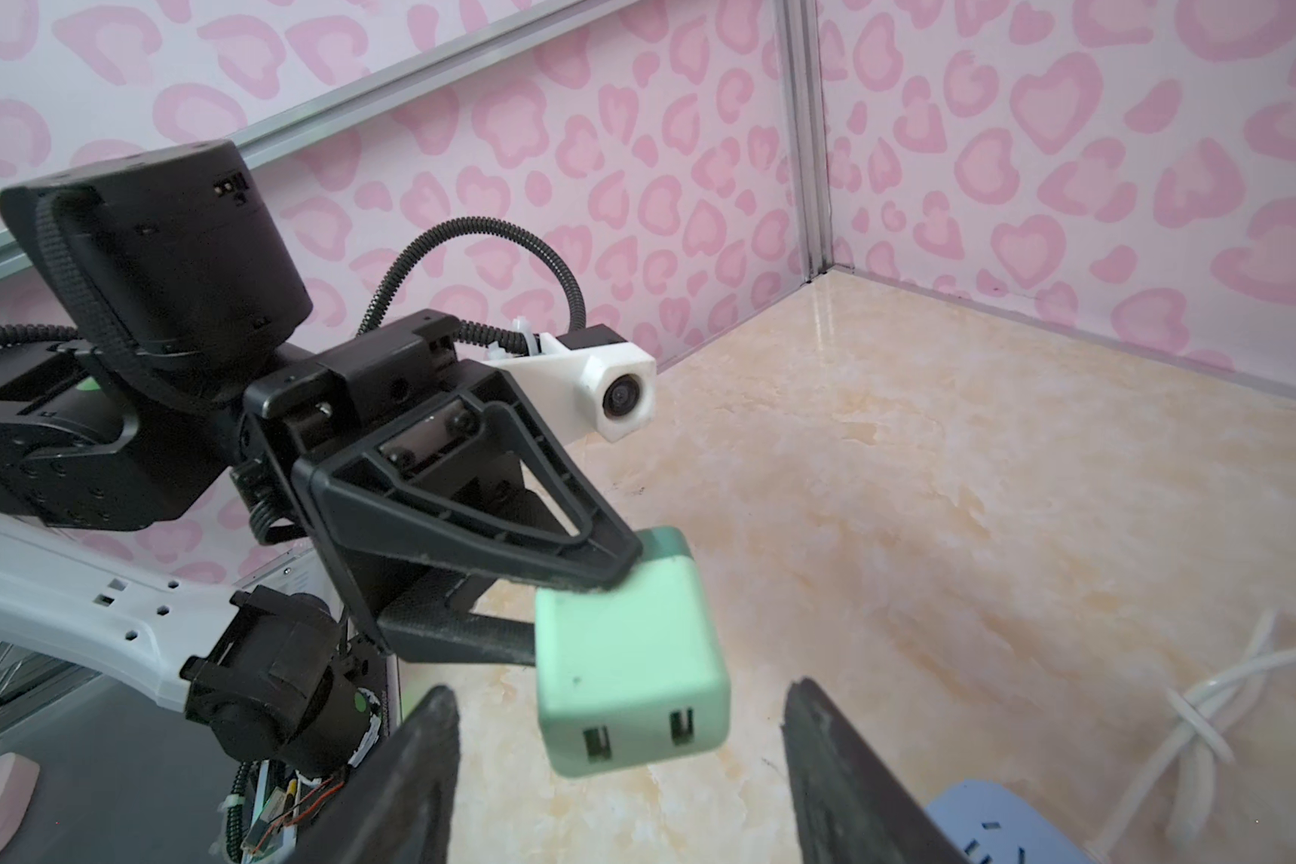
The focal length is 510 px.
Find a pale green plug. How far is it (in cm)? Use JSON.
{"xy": [634, 690], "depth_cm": 10.1}
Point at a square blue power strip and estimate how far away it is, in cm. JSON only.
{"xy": [1001, 834], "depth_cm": 24.1}
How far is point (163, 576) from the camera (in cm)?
33.7
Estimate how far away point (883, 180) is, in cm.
65.8
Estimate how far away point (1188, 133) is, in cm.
39.7
